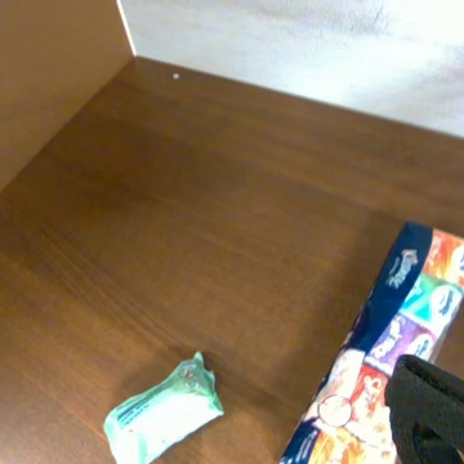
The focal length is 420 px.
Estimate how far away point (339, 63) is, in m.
0.550
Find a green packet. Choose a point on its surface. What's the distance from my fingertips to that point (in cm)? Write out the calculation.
Where the fingertips would meet: pixel (181, 381), depth ≈ 9.5 cm
Green packet: pixel (161, 411), depth ≈ 37.8 cm
Ahead = object depth - fingertip depth = 37.8 - 9.5 = 28.3 cm
Right of the fingertips ≈ -2.0 cm
Down from the fingertips ≈ 12.8 cm
Total distance = √(ahead² + right² + down²) = √(28.3² + (-2.0)² + 12.8²) = 31.1 cm
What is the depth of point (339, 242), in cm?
48.3
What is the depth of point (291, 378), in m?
0.413
